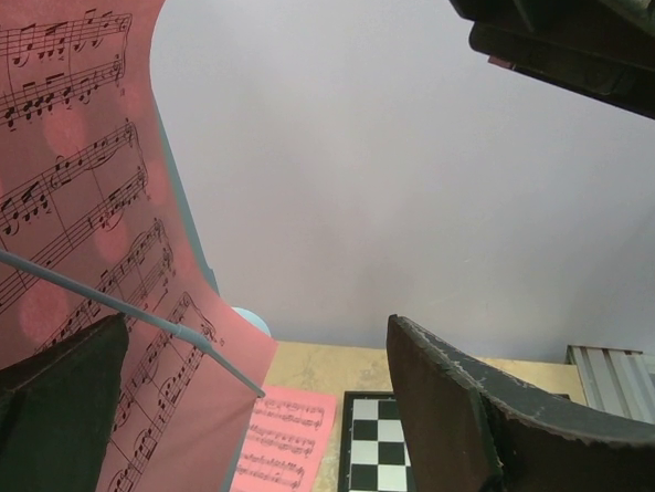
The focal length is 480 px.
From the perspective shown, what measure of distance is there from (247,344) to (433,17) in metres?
0.486

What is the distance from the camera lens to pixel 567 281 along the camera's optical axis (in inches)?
28.65

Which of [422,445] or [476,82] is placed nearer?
[422,445]

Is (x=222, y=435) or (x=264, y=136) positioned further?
(x=264, y=136)

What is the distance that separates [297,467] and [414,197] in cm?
41.8

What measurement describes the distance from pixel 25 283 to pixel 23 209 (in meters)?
0.022

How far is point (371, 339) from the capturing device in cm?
86.4

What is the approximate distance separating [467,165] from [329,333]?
390 millimetres

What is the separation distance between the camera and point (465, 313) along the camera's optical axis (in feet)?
2.598

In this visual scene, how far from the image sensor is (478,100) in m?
0.614

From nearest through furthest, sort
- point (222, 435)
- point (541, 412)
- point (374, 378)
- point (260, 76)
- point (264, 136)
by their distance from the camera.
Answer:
point (541, 412)
point (222, 435)
point (260, 76)
point (264, 136)
point (374, 378)

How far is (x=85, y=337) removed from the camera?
0.114m

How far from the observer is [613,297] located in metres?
0.728

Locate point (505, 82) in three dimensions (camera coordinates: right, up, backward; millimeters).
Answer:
(214, 198, -597)

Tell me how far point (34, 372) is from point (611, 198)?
708mm

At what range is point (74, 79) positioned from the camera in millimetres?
150

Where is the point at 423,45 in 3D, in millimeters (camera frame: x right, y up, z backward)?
(115, 243, -591)

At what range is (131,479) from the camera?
0.547 ft

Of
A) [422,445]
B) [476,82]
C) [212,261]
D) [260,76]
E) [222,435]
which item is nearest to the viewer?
[422,445]

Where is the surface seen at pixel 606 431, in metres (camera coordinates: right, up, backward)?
(0.038, -0.025, -0.068)

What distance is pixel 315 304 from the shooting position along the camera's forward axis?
84.5cm

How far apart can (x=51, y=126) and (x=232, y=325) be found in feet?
0.448
